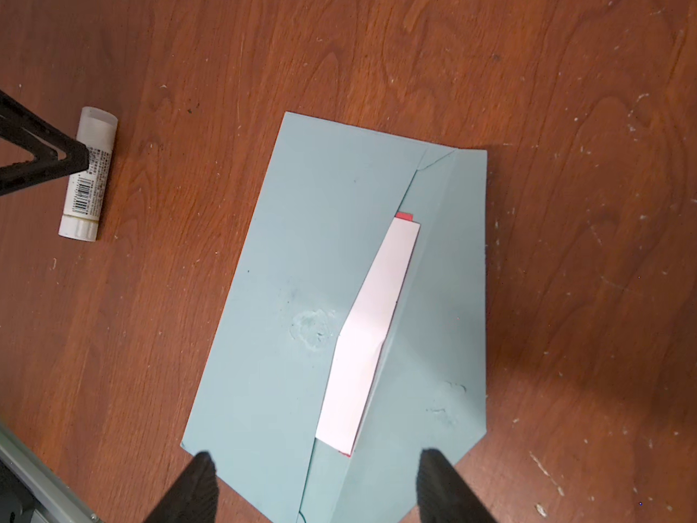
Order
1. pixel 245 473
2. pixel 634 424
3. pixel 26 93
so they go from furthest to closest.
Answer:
pixel 26 93 > pixel 245 473 > pixel 634 424

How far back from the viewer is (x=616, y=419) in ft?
0.540

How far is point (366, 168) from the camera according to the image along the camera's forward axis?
21.1cm

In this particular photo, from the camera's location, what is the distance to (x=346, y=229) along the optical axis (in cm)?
21.2

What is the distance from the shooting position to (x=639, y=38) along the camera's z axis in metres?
0.174

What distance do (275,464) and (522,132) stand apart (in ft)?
0.707

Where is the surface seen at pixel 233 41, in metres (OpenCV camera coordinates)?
(-0.083, -0.146, 0.254)

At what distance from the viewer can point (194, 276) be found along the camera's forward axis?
24.9 cm

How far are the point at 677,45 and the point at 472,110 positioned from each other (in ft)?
0.267

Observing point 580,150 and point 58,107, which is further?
point 58,107

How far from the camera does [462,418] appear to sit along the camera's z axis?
177 mm

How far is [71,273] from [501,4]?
359 millimetres

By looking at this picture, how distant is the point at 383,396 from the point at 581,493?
9.1 centimetres

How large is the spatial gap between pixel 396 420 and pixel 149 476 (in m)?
0.188

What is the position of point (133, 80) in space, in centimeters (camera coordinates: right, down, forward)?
(-17.8, -14.0, 28.8)

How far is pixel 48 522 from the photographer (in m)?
0.282

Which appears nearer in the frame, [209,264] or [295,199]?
[295,199]

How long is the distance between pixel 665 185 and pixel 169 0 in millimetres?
341

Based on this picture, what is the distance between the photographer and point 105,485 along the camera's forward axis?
0.864 feet

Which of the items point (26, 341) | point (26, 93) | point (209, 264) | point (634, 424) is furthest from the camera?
point (26, 93)

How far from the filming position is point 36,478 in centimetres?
29.2

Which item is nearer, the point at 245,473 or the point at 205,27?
the point at 245,473

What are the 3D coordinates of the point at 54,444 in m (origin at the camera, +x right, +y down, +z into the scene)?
(-0.250, 0.145, 0.288)
